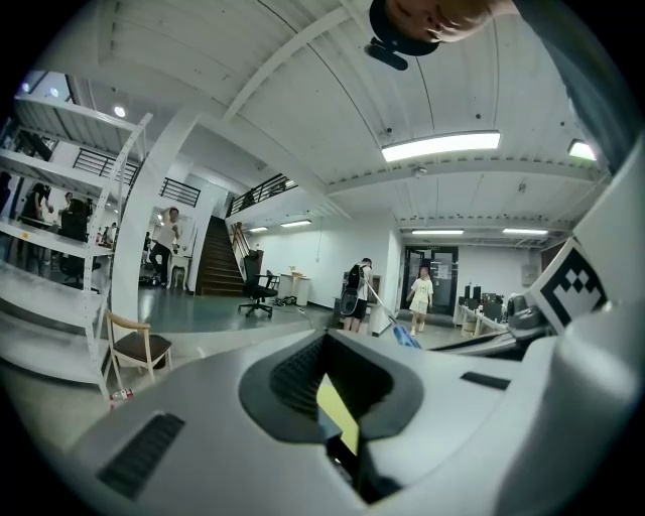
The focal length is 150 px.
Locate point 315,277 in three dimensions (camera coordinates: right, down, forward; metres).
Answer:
(-0.172, 0.542, 3.872)

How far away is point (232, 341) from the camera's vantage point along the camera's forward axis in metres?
1.48

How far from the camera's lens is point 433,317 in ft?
12.88

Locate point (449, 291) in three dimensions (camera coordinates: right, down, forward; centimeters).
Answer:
(395.1, 109.2, 383.6)

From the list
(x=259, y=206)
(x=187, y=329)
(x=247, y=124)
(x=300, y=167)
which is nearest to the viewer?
(x=187, y=329)

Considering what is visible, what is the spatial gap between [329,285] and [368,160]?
2.73 metres

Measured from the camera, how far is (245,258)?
2.34 m

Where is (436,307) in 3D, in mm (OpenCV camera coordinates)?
(3596, 1617, 3984)

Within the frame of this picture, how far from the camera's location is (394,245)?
344.4 centimetres

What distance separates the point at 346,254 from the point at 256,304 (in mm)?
2205

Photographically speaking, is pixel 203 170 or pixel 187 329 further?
pixel 203 170

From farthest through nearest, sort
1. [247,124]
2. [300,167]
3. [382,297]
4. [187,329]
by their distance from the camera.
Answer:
[382,297] → [300,167] → [247,124] → [187,329]

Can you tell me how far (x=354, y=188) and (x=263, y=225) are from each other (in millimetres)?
3587

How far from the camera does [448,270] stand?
155.71 inches

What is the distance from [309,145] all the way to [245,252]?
11.490ft

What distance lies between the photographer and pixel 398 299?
4.35 metres

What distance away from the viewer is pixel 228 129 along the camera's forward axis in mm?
1210

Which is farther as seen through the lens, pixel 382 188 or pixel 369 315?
pixel 369 315

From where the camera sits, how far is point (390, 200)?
8.952 feet

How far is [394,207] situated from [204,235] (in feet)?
12.91

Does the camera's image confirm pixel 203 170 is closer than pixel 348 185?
No

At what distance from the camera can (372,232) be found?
10.703 ft

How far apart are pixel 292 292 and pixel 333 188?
2.67m
